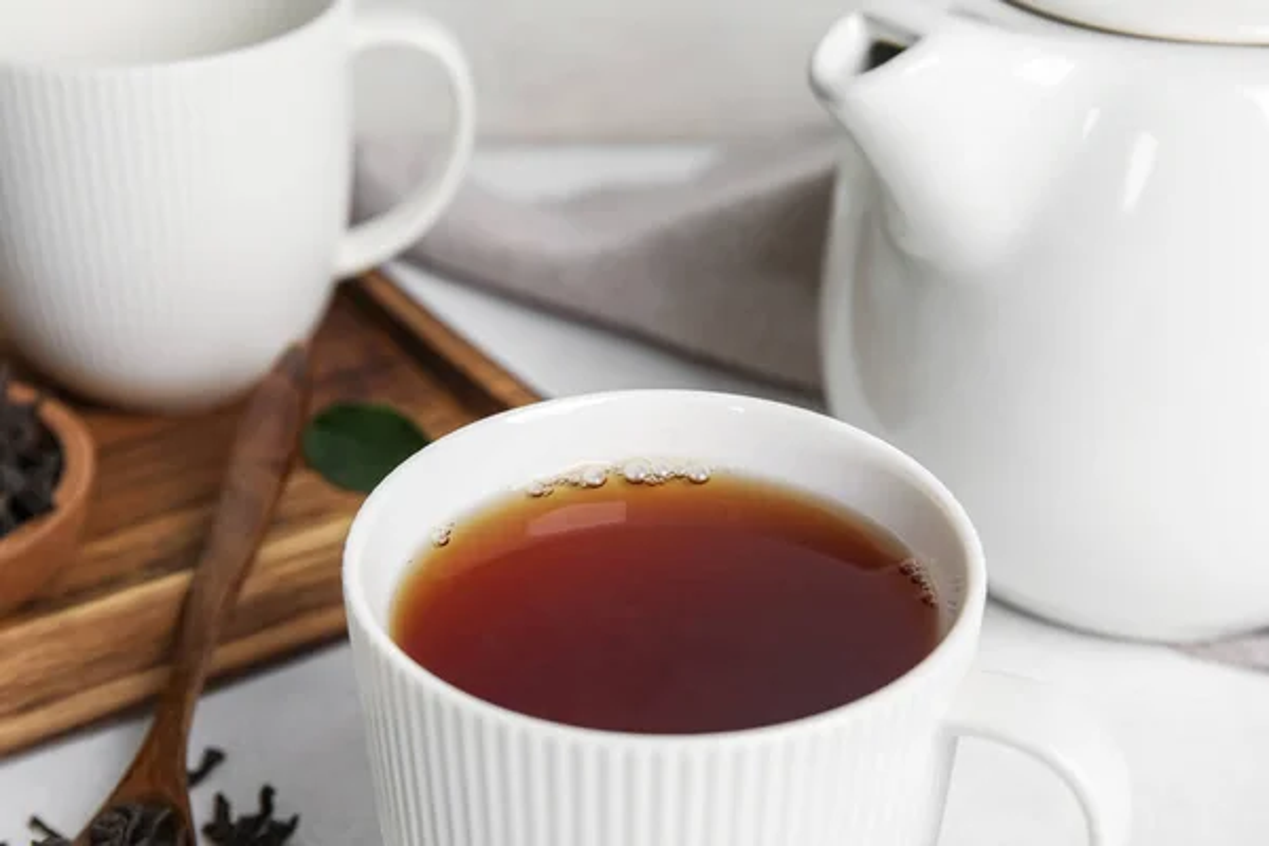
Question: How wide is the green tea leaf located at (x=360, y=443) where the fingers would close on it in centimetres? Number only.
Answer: 2.2

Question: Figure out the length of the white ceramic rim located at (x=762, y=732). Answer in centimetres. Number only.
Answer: 8.1

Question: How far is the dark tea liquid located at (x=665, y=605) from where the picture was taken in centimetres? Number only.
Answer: 32.8

